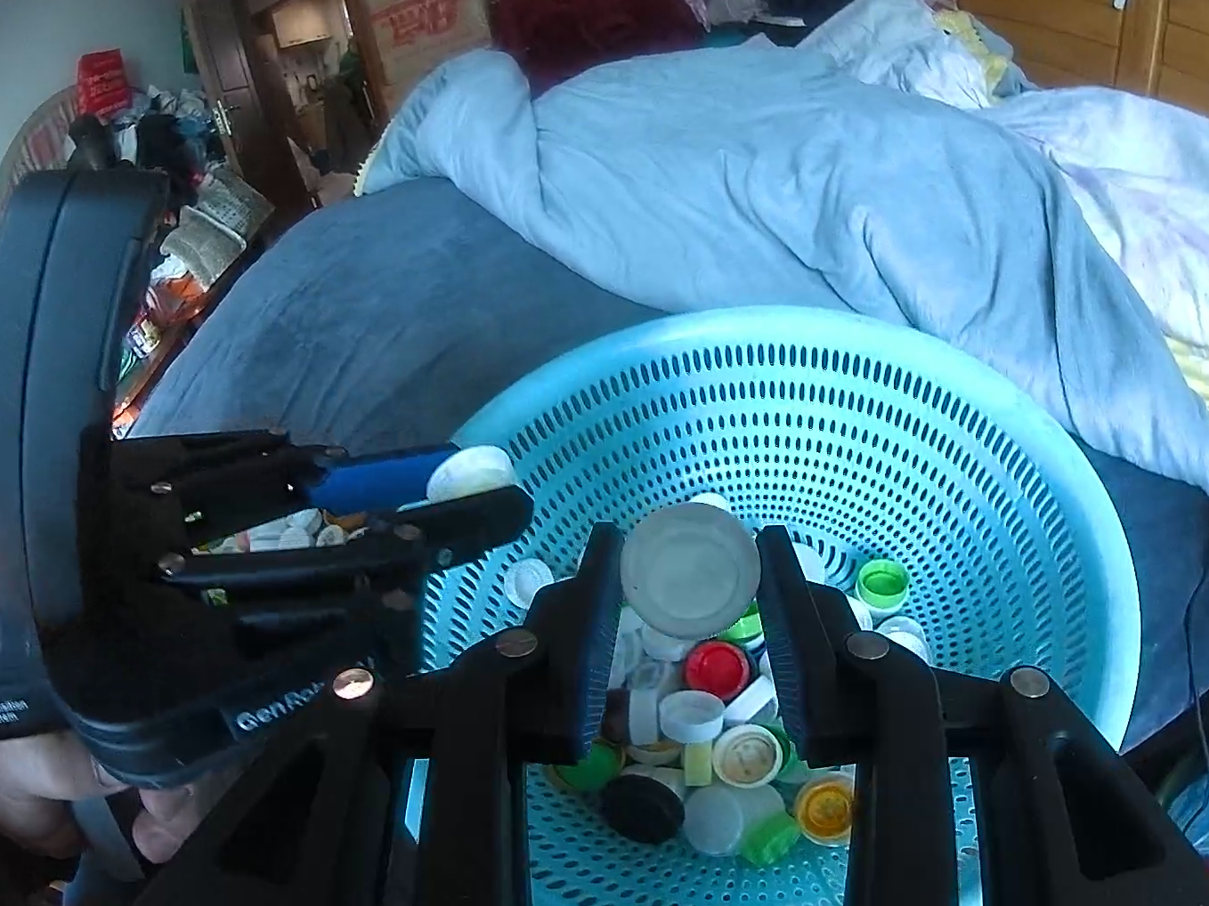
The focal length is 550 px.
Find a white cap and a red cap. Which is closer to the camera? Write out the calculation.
White cap: at (689, 560), depth: about 11.4 cm
Red cap: at (718, 668), depth: about 24.4 cm
Compare the depths: 11.4 < 24.4
Closer to the camera: white cap
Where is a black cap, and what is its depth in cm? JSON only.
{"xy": [645, 809], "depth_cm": 19.9}
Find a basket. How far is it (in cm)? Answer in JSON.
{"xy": [852, 431], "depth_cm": 33.8}
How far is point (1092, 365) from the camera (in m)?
0.32
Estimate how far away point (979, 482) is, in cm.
27.5
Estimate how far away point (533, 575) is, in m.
0.30
